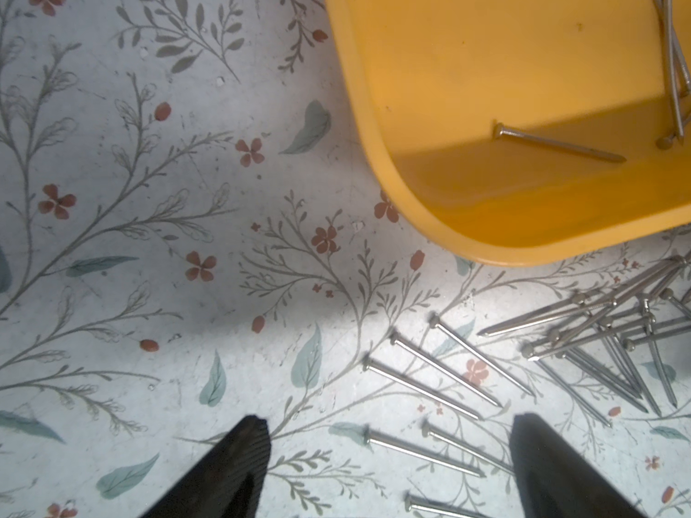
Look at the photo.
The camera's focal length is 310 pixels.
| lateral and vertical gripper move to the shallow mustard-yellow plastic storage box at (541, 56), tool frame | right by 7.5 cm, up by 10.1 cm |
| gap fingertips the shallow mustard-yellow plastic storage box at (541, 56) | 16.8 cm |
